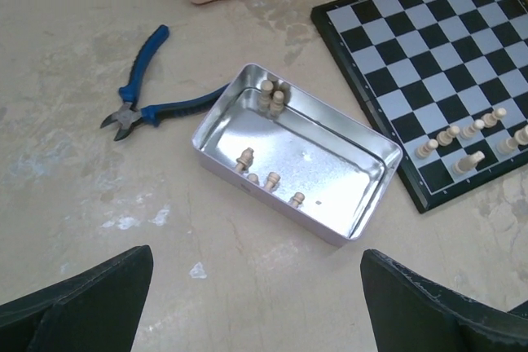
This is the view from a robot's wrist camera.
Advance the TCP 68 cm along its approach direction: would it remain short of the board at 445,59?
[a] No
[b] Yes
a
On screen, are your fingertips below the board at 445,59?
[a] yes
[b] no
a
